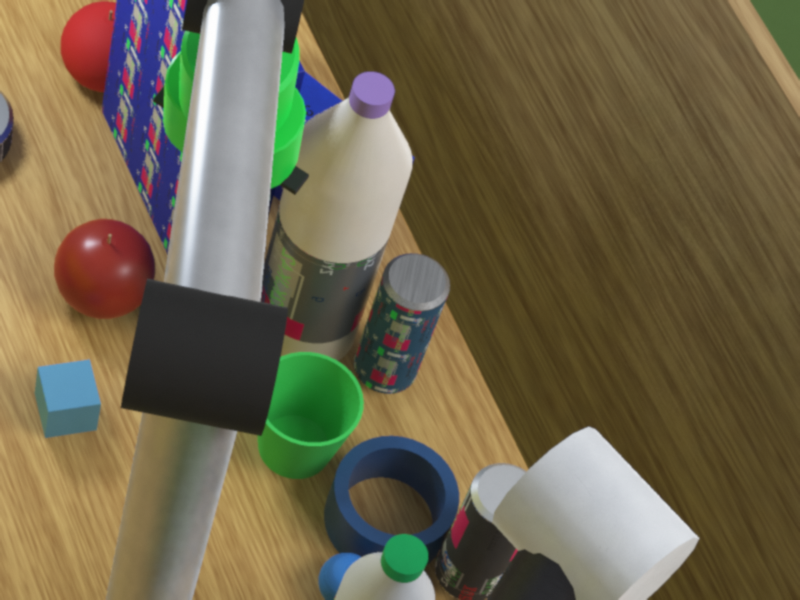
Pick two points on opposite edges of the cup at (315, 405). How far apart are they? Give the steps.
Actual span ≈ 10.0 cm
Edges: (293, 478), (330, 357)
Span in the image = √((330 - 293)² + (478 - 357)²) = 127 px
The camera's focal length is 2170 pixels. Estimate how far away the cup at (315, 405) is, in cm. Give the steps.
Depth = focal length · actual span / span in the image = 2170 · 10.0 / 127 = 170.9 cm
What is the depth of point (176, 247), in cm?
100.4
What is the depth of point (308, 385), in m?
1.71
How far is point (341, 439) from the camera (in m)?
1.65
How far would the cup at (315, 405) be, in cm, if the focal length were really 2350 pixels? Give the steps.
Depth = focal length · actual span / span in the image = 2350 · 10.0 / 127 = 185.0 cm
